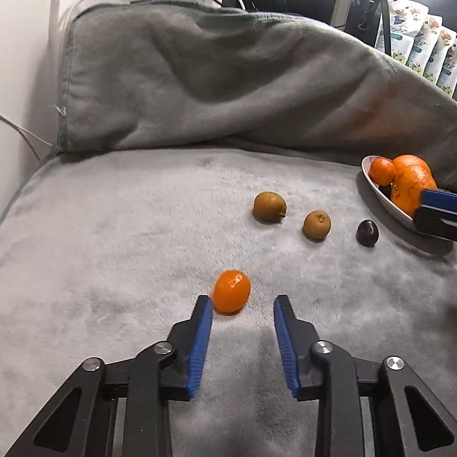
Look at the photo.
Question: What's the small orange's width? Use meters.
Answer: Roughly 0.024 metres.

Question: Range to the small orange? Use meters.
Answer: 0.148 metres.

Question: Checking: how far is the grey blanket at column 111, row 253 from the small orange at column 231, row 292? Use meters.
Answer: ~0.098 metres

